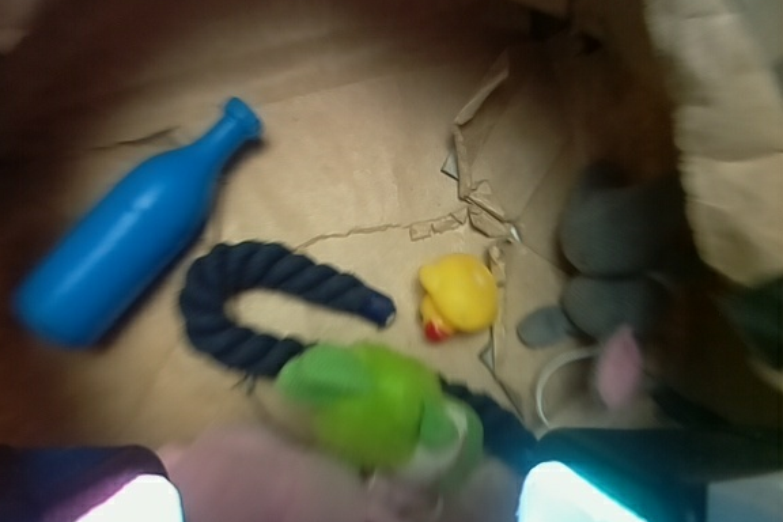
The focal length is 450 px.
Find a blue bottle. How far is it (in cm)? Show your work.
Location: (123, 239)
Opposite edges: (37, 335), (250, 110)
Size in the image = √((250 − 37)² + (335 − 110)²) = 310 px
Real size ≈ 11.9 cm
Depth = focal length × real size ÷ size in the image = 450 × 11.9 ÷ 310 = 17.3 cm
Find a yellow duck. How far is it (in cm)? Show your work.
Location: (458, 294)
Opposite edges: (446, 255), (466, 331)
Size in the image = √((466 − 446)² + (331 − 255)²) = 79 px
Real size ≈ 3.1 cm
Depth = focal length × real size ÷ size in the image = 450 × 3.1 ÷ 79 = 17.7 cm
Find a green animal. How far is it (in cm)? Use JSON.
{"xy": [373, 405], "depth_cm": 14.3}
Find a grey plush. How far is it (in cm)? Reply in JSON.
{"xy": [619, 254], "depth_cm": 15.3}
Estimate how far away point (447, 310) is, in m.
0.172
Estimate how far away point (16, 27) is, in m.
0.124
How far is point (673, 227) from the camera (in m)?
0.140
